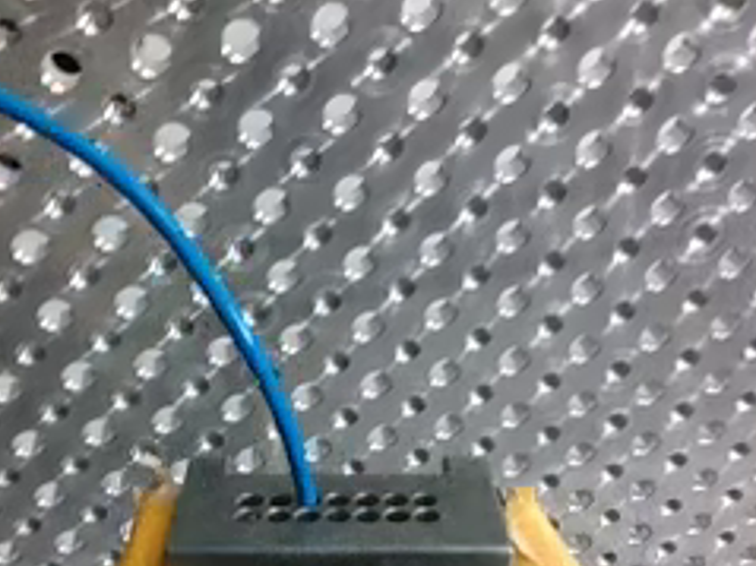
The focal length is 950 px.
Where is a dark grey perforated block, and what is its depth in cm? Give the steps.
Position in the image: (336, 529)
Endpoints: (166, 539), (507, 539)
Size in the image = 507 - 166 = 341 px
Physical size: about 4.1 cm
Depth = focal length * physical size / size in the image = 950 * 4.1 / 341 = 11.4 cm
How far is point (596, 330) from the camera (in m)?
0.27
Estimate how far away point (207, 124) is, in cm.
22.2
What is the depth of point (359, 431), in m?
0.28
